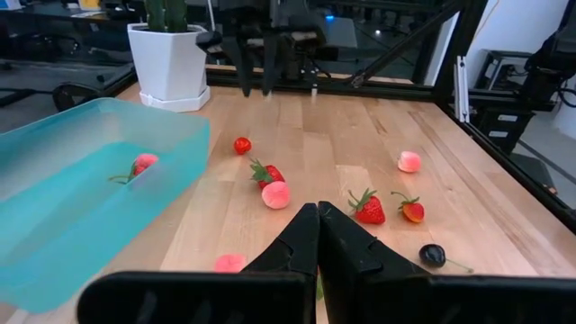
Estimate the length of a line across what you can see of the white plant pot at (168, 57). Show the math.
True size ≈ 11.8 cm
Edge pixels: (136, 69), (204, 64)
Apparent size = √((204 − 136)² + (69 − 64)²) = 68 px
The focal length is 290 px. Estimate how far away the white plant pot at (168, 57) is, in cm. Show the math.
Distance = focal length × true size / apparent size = 290 × 11.8 / 68 = 50.3 cm
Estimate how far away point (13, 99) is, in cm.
243.1
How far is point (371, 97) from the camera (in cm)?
70.9
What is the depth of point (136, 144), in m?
0.42
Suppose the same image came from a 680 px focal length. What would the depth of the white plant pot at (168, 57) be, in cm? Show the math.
Distance = focal length × true size / apparent size = 680 × 11.8 / 68 = 118.0 cm
